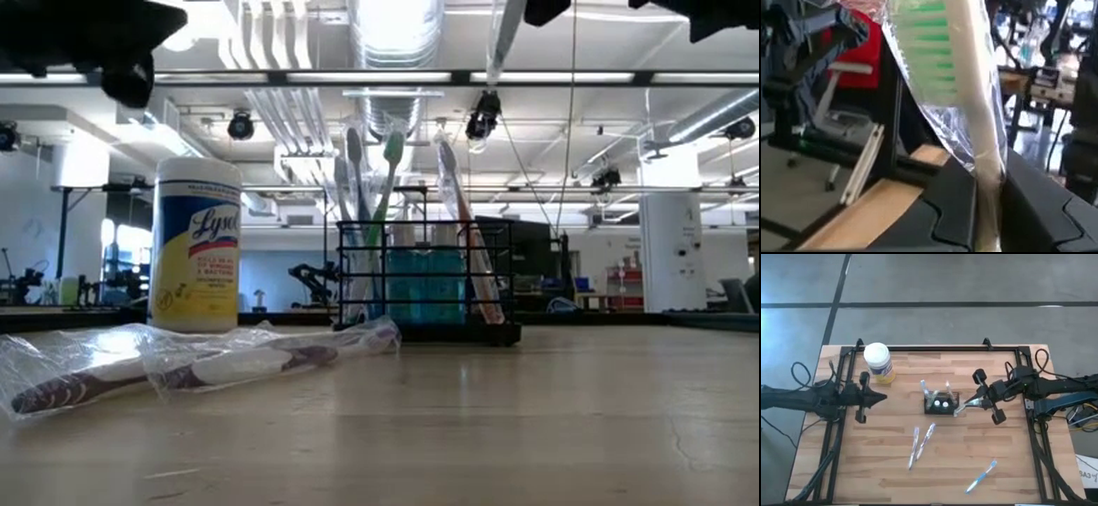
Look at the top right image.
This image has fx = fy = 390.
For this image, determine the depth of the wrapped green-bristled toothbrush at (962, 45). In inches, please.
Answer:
3.6 inches.
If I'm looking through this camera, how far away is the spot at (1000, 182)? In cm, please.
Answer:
8.9 centimetres.
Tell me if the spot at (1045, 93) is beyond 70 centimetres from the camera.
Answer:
No.
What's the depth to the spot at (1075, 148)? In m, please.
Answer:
0.609 metres.
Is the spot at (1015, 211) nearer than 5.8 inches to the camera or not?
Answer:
Yes.
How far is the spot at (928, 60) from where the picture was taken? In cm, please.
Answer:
9.7 centimetres.
